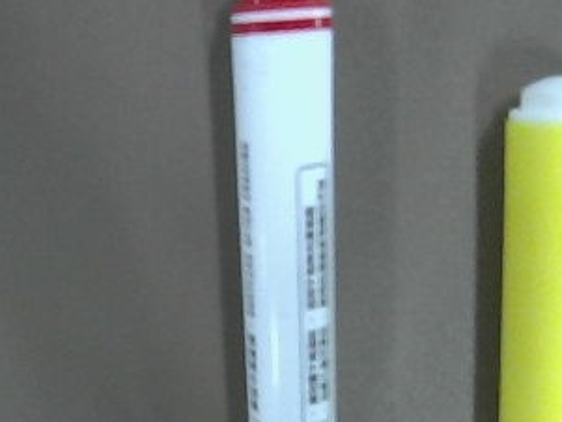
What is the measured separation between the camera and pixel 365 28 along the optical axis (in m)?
0.148

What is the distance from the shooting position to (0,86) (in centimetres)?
14.5

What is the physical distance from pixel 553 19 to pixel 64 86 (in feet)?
0.266

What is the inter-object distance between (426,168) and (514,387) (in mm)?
41

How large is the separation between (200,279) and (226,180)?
0.061ft

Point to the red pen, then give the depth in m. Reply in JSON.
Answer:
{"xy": [284, 344], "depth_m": 0.145}

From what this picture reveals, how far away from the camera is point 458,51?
151mm

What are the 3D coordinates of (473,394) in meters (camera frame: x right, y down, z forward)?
(0.035, 0.034, 0.165)

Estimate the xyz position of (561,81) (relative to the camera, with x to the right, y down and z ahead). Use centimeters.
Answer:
(4.4, -2.0, 14.6)

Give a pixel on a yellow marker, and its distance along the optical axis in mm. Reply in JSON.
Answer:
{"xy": [553, 381], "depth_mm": 152}

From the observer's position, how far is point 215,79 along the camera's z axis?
14.8 centimetres

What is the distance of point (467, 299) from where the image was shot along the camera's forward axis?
16.1 centimetres

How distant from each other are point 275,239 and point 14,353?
5.5 centimetres

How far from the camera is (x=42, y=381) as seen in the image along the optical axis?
0.158m

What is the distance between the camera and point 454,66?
151mm

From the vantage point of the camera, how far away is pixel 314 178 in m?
0.141
